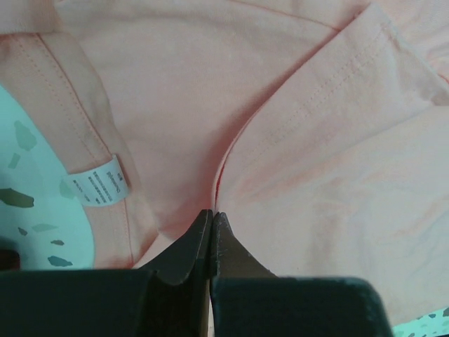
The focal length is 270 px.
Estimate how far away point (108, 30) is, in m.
0.130
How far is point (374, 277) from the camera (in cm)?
25.6
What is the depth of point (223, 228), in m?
0.112
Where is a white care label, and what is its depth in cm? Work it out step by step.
Location: (100, 186)
Opposite edges: (76, 195), (123, 175)
Span in the image = √((123 - 76)² + (195 - 175)²) = 51 px
True span ≈ 3.3 cm
Distance = focal length · true span / span in the image = 270 · 3.3 / 51 = 17.5 cm
